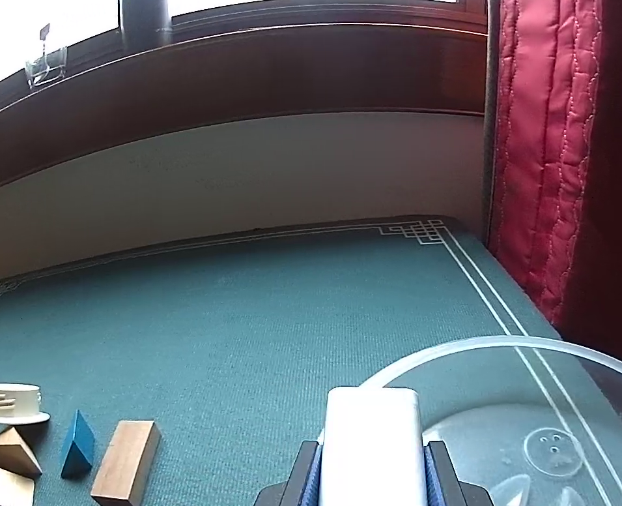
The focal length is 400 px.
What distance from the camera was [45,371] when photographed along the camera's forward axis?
1.004ft

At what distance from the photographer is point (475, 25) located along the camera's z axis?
490 mm

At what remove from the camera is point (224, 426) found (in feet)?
0.754

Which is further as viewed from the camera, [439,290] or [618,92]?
[439,290]

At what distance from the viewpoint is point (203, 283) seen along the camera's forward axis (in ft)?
1.346

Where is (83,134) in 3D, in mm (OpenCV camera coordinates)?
(-306, -174, 465)

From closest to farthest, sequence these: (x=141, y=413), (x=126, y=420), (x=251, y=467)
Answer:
(x=251, y=467) → (x=126, y=420) → (x=141, y=413)

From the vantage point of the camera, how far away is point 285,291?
377mm

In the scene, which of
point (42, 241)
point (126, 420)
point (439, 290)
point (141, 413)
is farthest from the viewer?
point (42, 241)

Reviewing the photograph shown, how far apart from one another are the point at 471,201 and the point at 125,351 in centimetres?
45.7

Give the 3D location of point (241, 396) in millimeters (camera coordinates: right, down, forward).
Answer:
(-48, 93, 253)

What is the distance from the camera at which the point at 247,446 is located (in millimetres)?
213

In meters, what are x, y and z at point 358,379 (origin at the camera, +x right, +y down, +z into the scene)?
(0.031, 0.084, 0.257)

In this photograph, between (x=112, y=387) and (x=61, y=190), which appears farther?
(x=61, y=190)

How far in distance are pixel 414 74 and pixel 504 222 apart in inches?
8.38

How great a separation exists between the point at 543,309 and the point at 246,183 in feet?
1.232

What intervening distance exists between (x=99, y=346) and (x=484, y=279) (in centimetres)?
37.1

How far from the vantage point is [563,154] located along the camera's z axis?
10.39 inches

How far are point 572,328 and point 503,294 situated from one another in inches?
2.89

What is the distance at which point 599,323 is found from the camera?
26.7 centimetres

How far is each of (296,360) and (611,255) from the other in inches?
10.06

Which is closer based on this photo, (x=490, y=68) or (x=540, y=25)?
(x=540, y=25)

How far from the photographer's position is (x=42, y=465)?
0.206 meters
